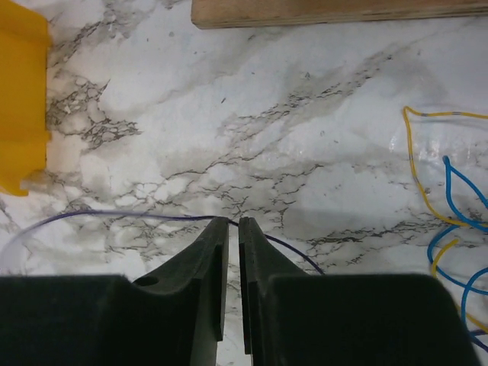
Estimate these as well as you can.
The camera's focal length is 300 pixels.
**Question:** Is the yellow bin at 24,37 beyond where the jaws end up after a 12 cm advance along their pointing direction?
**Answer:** Yep

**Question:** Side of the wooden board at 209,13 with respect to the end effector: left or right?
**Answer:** Left

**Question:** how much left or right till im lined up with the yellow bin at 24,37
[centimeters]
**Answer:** 19.0 cm left

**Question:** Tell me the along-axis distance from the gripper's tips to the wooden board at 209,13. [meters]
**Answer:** 0.143 m

